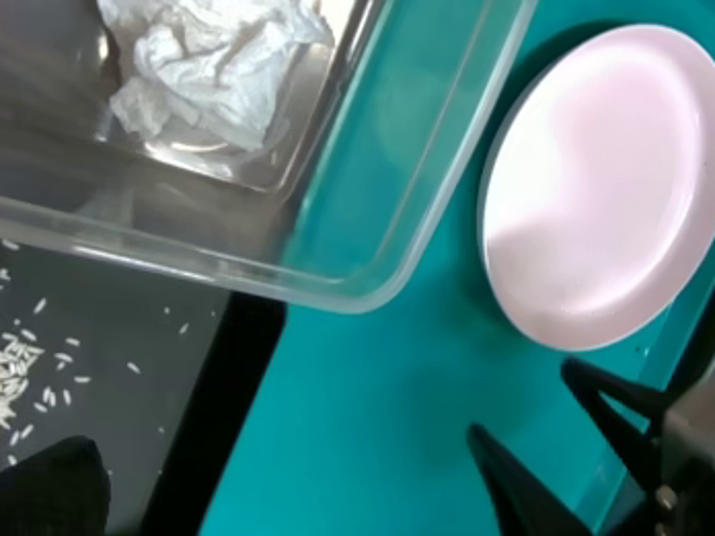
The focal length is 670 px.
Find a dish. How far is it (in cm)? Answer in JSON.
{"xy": [605, 185], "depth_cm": 39.0}
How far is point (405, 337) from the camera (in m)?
0.357
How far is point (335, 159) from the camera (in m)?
0.288
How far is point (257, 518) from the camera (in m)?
0.347
